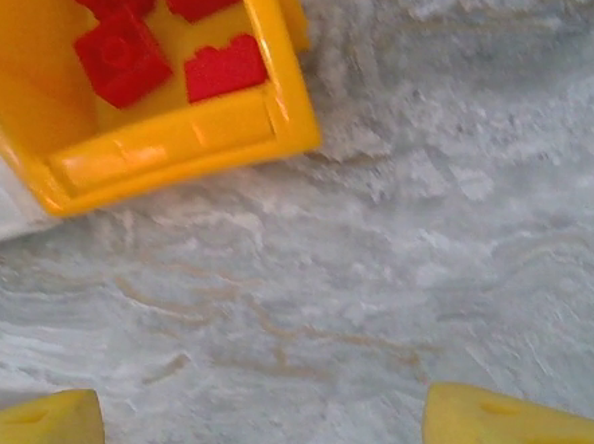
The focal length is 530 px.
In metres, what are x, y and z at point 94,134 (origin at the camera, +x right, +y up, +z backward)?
(-0.097, 0.042, -0.243)

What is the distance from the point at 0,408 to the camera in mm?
247

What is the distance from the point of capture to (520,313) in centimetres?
19.3

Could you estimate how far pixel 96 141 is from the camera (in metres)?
0.197

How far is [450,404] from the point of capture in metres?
0.084

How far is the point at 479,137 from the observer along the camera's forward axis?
0.676ft

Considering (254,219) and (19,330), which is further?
(19,330)

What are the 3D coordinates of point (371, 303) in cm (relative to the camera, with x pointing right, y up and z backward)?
(2.9, -3.2, -20.7)

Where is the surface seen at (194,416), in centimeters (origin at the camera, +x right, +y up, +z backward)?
(-4.3, -8.2, -21.9)

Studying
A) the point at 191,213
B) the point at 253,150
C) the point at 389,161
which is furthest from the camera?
the point at 191,213

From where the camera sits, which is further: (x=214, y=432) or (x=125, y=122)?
(x=125, y=122)

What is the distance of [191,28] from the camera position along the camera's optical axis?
9.62 inches

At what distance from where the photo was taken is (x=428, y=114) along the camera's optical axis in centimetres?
21.3

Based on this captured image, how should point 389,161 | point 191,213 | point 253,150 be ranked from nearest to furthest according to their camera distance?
point 253,150, point 389,161, point 191,213

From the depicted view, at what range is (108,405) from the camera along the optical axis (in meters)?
0.231

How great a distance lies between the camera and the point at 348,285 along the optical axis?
211 millimetres

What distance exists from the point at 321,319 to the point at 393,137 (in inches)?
3.11

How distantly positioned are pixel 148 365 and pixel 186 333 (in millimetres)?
23

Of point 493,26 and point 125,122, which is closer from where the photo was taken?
point 493,26

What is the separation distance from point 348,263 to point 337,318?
0.87 inches

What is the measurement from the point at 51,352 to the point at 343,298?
143 millimetres

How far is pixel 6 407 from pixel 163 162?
0.152 metres
